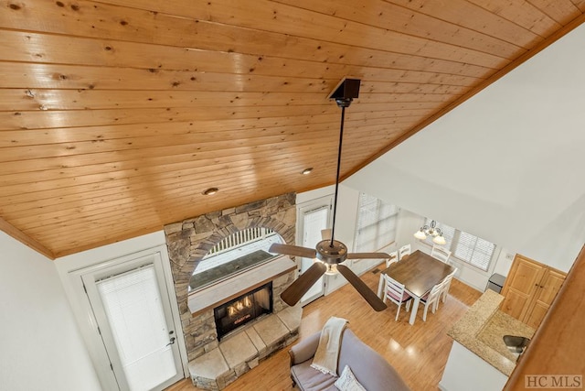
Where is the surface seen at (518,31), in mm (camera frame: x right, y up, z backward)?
(1663, 1203, -1968)

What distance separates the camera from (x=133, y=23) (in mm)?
1015

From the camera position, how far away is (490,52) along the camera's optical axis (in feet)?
7.12

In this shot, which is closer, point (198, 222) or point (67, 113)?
point (67, 113)

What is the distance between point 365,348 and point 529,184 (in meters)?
2.73

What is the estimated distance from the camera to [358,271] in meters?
6.40

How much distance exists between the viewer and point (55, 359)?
193 centimetres

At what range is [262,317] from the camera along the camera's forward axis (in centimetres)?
473

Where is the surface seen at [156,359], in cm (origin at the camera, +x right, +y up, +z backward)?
(-187, -225, -369)

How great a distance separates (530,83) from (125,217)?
410 centimetres

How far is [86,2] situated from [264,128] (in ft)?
4.30

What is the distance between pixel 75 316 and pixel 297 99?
3286 millimetres

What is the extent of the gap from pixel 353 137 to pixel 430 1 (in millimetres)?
1684

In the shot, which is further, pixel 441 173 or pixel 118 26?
pixel 441 173

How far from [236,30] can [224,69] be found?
23 centimetres

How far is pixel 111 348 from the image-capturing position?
3.26 meters

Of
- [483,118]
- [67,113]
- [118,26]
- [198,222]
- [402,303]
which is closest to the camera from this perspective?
[118,26]

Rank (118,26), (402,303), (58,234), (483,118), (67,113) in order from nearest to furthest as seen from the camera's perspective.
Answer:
(118,26)
(67,113)
(58,234)
(483,118)
(402,303)

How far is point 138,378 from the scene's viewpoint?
3.60 m

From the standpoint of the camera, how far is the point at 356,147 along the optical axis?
343 centimetres

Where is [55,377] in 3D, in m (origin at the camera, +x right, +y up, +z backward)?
(-1.59, -1.22, -1.80)

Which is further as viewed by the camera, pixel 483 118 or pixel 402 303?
pixel 402 303

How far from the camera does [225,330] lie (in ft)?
14.3
